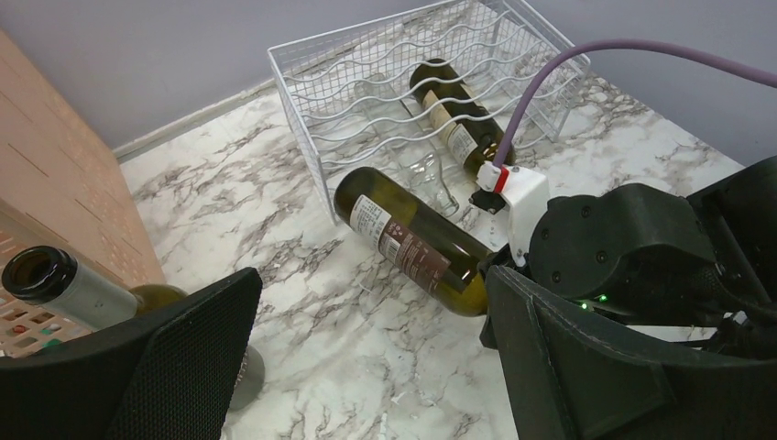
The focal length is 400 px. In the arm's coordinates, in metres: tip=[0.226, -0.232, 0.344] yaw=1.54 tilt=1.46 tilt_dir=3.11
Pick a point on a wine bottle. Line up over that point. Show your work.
Wine bottle: pixel (55, 283)
Going straight down, the gripper lands at: (384, 414)
Error right in the picture: about -0.162 m
Error up in the picture: about 0.019 m
Picture right, in the arm's axes = (cos(yaw), sin(yaw)) = (cos(1.54), sin(1.54)) = (0.031, 1.000)
Picture up, in the arm's axes = (-sin(yaw), cos(yaw)) = (-1.000, 0.031)
Move = error right * picture right + error up * picture up = -0.162 * (0.031, 1.000) + 0.019 * (-1.000, 0.031) = (-0.024, -0.161) m
New position = tip + move = (0.226, -0.232) + (-0.024, -0.161) = (0.202, -0.393) m
Distance to move = sqrt((-0.024)^2 + (-0.161)^2) = 0.163 m
Lined up before moving (within 0.02 m)? 0.163 >= 0.02, so no
